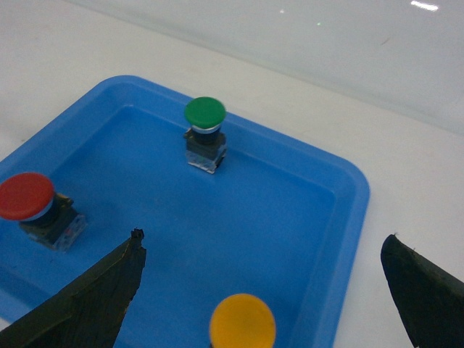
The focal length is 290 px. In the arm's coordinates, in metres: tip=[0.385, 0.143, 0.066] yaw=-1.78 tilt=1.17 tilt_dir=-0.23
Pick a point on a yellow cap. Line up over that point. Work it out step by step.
Yellow cap: at (243, 322)
Where the gripper would land: (243, 307)
Gap right in the image ≈ 0.000 m
Gap up in the image ≈ -0.008 m
Image right, in the arm's axes = (cos(yaw), sin(yaw)) = (cos(-1.78), sin(-1.78)) = (-0.208, -0.978)
Image up, in the arm's axes = (-sin(yaw), cos(yaw)) = (0.978, -0.208)
Move = gap right × image right + gap up × image up = 0.000 × (-0.208, -0.978) + (-0.008) × (0.978, -0.208) = (-0.008, 0.002) m
Target = tip + move = (0.385, 0.143) + (-0.008, 0.002) = (0.377, 0.145) m
Distance to move = √((-0.008)² + 0.002²) = 0.008 m
Lined up already (within 0.02 m)? 0.008 < 0.02, so yes
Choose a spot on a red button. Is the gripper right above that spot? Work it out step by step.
Red button: at (25, 196)
Where the gripper would land: (243, 307)
Gap right in the image ≈ -0.156 m
Gap up in the image ≈ 0.068 m
Image right, in the arm's axes = (cos(yaw), sin(yaw)) = (cos(-1.78), sin(-1.78)) = (-0.208, -0.978)
Image up, in the arm's axes = (-sin(yaw), cos(yaw)) = (0.978, -0.208)
Move = gap right × image right + gap up × image up = -0.156 × (-0.208, -0.978) + 0.068 × (0.978, -0.208) = (0.099, 0.138) m
Target = tip + move = (0.385, 0.143) + (0.099, 0.138) = (0.484, 0.281) m
Distance to move = √(0.099² + 0.138²) = 0.170 m
Lined up (within 0.02 m)? 0.170 ≥ 0.02, so no
